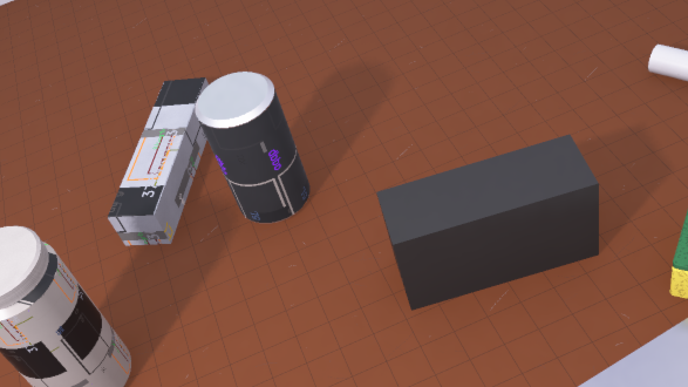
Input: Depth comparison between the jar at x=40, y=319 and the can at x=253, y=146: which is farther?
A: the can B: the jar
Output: A: the can
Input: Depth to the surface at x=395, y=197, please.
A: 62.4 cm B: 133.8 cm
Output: A: 62.4 cm
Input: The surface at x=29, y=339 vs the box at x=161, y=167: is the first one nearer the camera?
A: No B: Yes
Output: B: Yes
